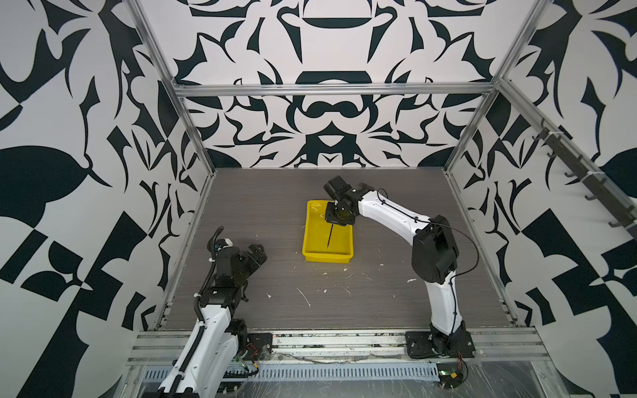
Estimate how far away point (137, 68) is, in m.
0.802
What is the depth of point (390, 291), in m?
0.861
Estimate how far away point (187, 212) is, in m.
1.081
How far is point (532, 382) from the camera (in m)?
0.711
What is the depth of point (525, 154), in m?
0.823
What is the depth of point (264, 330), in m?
0.789
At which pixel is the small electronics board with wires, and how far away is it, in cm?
(451, 374), 71.6 cm
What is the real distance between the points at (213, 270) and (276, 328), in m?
0.302
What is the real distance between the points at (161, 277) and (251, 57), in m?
0.842
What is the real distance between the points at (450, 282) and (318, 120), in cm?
79.0
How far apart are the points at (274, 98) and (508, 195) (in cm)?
93.7
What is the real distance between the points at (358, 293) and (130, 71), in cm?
100.4
